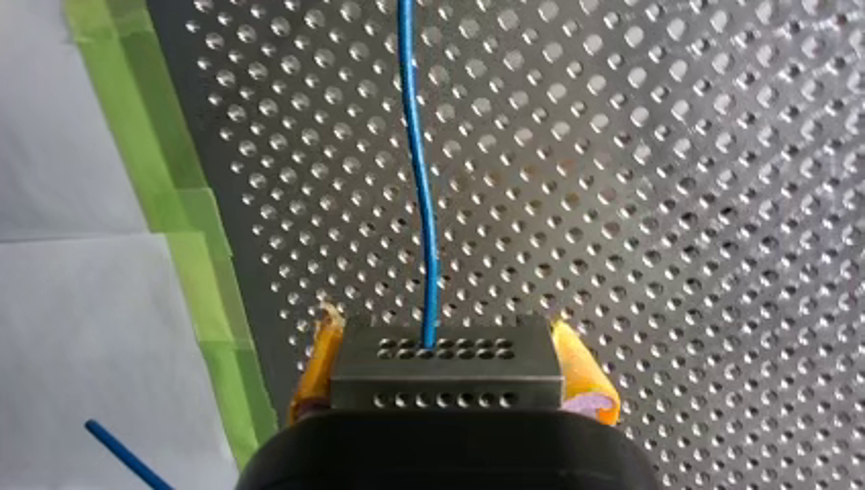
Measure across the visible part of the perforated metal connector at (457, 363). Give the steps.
Real size ≈ 3.9 cm
Edges: (337, 365), (557, 362)
Size in the image = sqrt((557 - 337)^2 + (365 - 362)^2) = 220 px
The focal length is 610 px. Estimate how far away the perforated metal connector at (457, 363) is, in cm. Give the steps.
Depth = focal length * real size / size in the image = 610 * 3.9 / 220 = 10.8 cm
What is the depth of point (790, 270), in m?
0.34
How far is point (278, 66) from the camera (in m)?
0.34
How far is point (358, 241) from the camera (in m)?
0.37
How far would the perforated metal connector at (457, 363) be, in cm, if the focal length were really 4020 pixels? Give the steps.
Depth = focal length * real size / size in the image = 4020 * 3.9 / 220 = 71.3 cm
